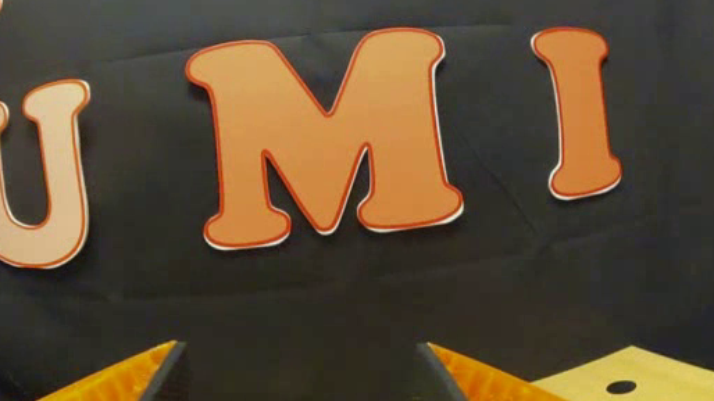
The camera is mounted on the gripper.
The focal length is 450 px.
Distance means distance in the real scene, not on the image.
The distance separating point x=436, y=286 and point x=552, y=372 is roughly 33.0 cm.
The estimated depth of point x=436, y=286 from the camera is 68.6 cm.
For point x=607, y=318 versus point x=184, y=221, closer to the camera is point x=184, y=221.
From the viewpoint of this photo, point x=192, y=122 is 61.8 cm away.
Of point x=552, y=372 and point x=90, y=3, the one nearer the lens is point x=90, y=3.
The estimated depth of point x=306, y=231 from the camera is 65.3 cm.
